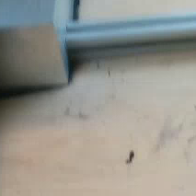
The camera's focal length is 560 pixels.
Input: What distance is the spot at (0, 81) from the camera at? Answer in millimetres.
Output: 545 millimetres
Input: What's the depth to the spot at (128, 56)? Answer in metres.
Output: 0.57 metres
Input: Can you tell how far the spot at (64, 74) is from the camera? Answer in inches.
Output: 21 inches
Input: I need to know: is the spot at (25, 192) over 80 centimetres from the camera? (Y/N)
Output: N
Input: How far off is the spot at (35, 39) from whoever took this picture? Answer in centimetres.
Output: 51 centimetres
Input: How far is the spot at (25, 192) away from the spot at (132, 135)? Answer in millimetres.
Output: 101 millimetres
